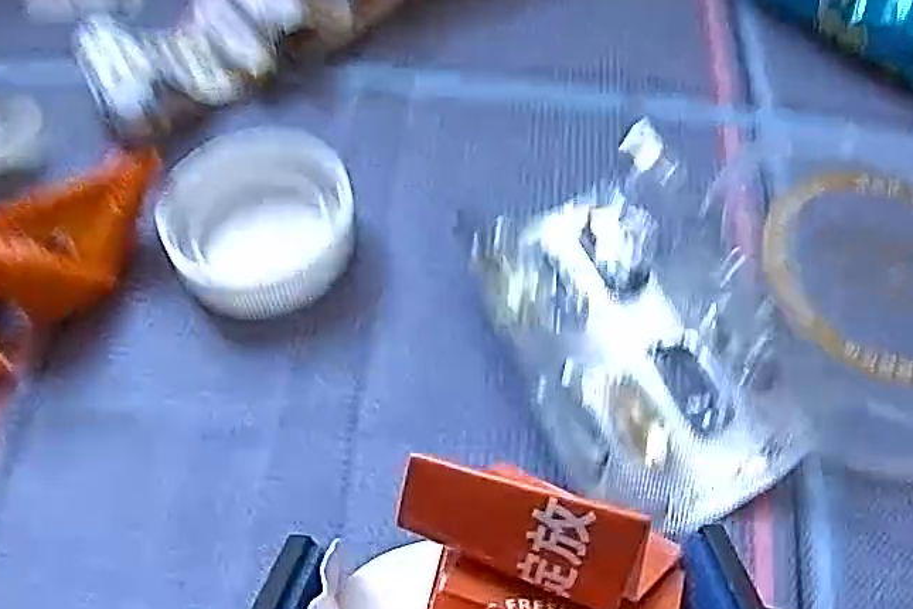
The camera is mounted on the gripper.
To put the blue foil wrapper where the white cap at (258,218) is, should it go right or left in the photo? Answer: Left
Is the width of the white cap at (258,218) small enough for fingers that open to 0.02 m? Reply YES or NO. Answer: NO
To reach the blue foil wrapper in this image, which way should the white cap at (258,218) go vertically? Answer: Up
